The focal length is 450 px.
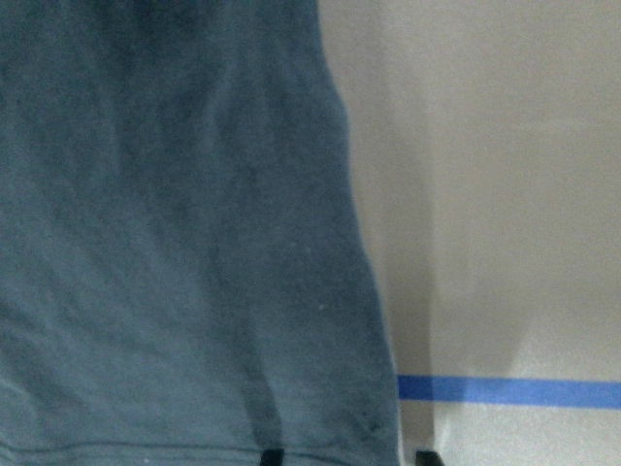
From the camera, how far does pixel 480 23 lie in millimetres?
100

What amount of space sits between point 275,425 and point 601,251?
0.113m

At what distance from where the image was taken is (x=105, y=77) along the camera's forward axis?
0.118m

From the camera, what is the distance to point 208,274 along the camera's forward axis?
13.3cm

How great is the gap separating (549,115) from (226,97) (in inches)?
3.05

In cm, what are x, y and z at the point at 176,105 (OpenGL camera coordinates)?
(-3.5, 3.3, -11.6)

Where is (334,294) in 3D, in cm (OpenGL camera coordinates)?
(0.7, -1.8, -13.0)

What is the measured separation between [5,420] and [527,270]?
201mm

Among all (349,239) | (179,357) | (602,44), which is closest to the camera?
(602,44)

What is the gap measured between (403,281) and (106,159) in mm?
91

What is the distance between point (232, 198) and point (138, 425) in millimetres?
102

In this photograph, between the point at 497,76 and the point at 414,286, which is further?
the point at 414,286

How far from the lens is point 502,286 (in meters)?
0.124

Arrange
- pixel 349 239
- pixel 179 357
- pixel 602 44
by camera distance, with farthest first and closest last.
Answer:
1. pixel 179 357
2. pixel 349 239
3. pixel 602 44

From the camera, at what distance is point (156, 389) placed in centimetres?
15.7

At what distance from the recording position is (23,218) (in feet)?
0.455

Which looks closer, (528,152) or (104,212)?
(528,152)

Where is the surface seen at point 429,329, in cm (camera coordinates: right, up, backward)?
(3.5, -2.9, -13.3)

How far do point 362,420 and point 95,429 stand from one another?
105 millimetres

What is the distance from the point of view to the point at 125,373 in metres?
0.157

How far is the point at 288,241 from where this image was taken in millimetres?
126

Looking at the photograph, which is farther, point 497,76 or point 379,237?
point 379,237

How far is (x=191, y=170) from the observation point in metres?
0.122
